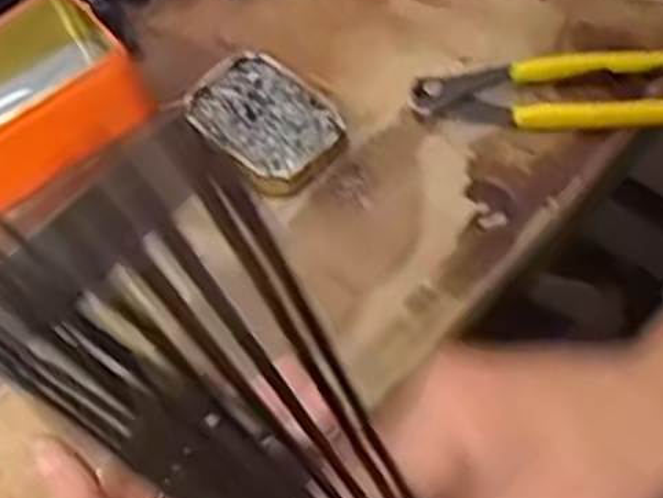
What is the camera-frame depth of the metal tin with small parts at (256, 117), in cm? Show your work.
Edges: (215, 67), (321, 171)
True size across the line of sight: about 8.2 cm
Size in pixels = sqrt((321 - 215)^2 + (171 - 67)^2) = 148 px
Focal length: about 940 px
Distance = focal length * true size / size in pixels = 940 * 8.2 / 148 = 52.1 cm
